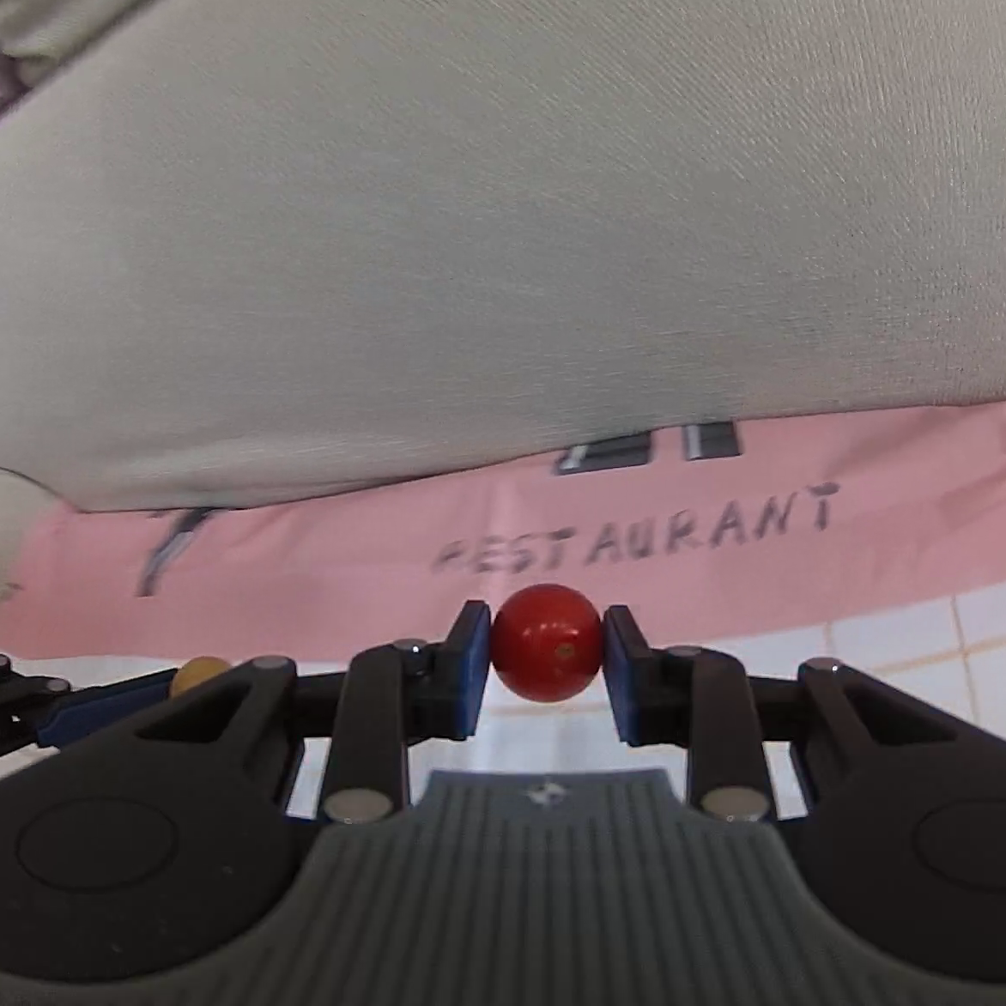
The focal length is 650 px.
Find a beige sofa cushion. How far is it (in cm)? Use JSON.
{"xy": [436, 178], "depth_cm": 24.2}
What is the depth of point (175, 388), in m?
0.319
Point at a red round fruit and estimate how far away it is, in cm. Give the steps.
Location: (546, 632)
Edge pixels: (546, 584), (546, 702)
Apparent size = 702 - 584 = 118 px
Physical size ~ 2.6 cm
Distance = focal length * physical size / apparent size = 650 * 2.6 / 118 = 14.3 cm
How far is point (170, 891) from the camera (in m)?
0.039
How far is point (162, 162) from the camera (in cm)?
24.9
